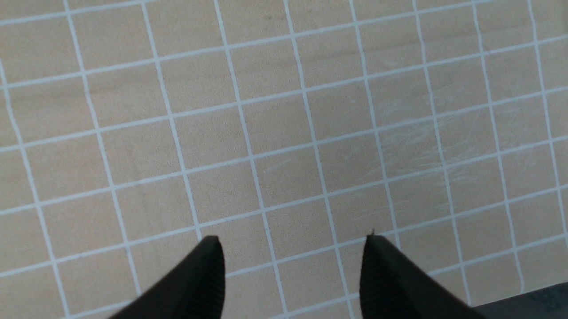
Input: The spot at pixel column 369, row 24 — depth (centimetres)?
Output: Roughly 29.6 centimetres from the viewpoint.
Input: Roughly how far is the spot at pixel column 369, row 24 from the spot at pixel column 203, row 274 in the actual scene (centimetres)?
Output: Best guess: 25.5 centimetres.
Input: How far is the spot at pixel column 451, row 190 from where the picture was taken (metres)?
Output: Around 0.314 metres.
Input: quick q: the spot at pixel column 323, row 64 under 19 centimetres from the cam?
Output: No
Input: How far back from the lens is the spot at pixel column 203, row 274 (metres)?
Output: Roughly 0.092 metres.
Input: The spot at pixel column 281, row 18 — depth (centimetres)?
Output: 28.6 centimetres, roughly.
